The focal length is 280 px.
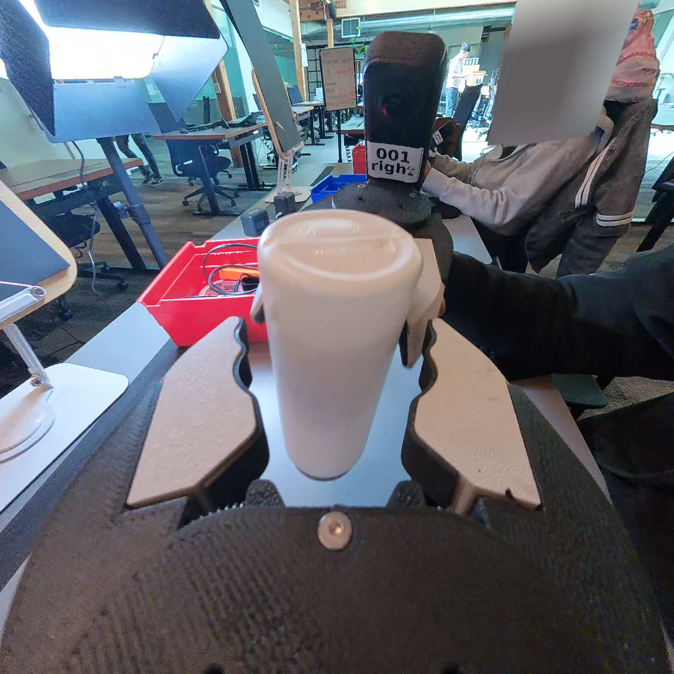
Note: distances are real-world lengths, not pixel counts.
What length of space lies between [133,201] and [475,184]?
1.027 metres

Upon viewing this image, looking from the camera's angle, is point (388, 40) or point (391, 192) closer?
point (388, 40)

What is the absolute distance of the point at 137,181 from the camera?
4563 millimetres

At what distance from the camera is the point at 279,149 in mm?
924

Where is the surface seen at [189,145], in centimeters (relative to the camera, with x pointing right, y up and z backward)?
(-153.4, 199.2, -294.6)

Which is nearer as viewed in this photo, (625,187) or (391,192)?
(391,192)

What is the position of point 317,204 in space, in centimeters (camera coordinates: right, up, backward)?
(-1.5, 10.1, -21.5)

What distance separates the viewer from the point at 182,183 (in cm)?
435.2

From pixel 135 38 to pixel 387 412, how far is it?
633mm

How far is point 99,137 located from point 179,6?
0.977 ft

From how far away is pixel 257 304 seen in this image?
161 millimetres

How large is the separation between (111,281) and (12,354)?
2.763 feet

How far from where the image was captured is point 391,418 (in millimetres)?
363

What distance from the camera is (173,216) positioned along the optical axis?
3.255m

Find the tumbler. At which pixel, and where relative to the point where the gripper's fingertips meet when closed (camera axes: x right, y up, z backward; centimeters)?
(330,350), offset (-0.3, -1.5, 2.5)

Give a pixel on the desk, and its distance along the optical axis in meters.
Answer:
(124,346), 0.490 meters

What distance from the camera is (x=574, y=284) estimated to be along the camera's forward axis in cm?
32.7

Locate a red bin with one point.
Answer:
[189,291]

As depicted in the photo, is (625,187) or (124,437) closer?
(124,437)

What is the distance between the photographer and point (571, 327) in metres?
0.322
